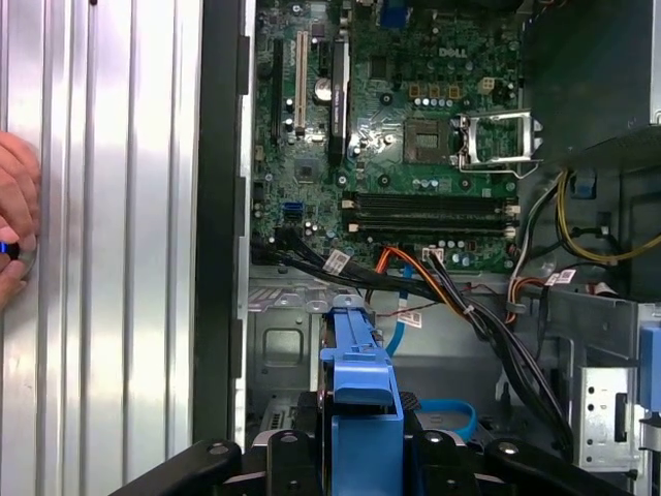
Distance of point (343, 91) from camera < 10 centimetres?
Nope.
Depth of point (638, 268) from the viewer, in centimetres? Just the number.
36.6
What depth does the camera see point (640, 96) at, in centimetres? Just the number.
24.7
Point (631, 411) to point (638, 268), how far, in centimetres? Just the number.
18.5
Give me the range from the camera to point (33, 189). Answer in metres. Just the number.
0.364
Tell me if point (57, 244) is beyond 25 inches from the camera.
Nope.
